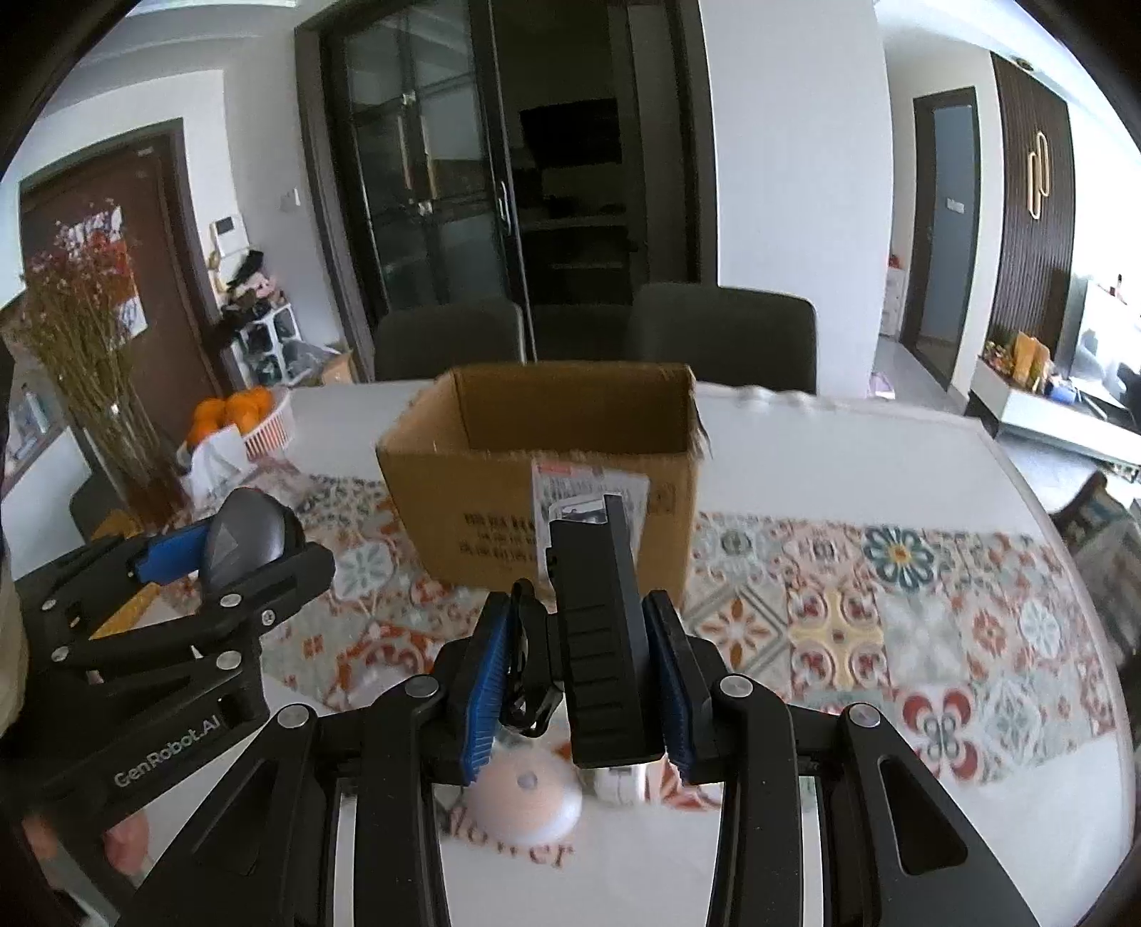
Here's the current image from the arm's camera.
How wide is the long black ribbed rectangular block, for grasping purposes? Around 0.020 meters.
What's the camera's distance to the long black ribbed rectangular block? Around 0.099 meters.
